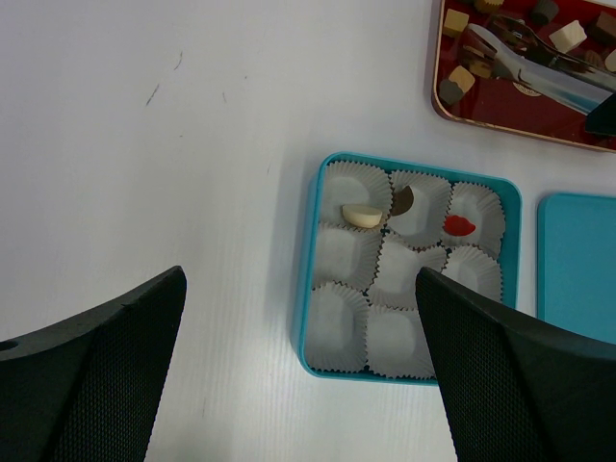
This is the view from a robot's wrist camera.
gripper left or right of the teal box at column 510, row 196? left
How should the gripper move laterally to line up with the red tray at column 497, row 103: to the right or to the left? right
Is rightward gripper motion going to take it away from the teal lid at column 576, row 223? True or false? false
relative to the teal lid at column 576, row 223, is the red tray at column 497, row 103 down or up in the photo up
